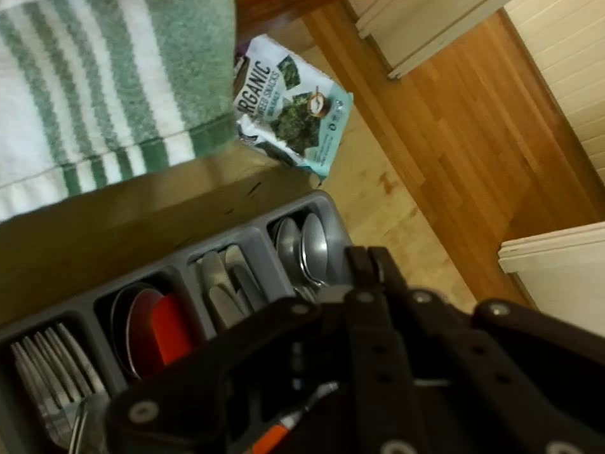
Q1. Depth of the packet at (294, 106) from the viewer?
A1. ~37.8 centimeters.

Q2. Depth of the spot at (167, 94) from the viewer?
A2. ~20.1 centimeters.

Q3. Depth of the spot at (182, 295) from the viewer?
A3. ~29.8 centimeters.

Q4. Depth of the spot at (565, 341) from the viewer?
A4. ~11.0 centimeters.

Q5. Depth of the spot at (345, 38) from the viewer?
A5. ~166.8 centimeters.

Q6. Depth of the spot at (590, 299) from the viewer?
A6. ~173.8 centimeters.

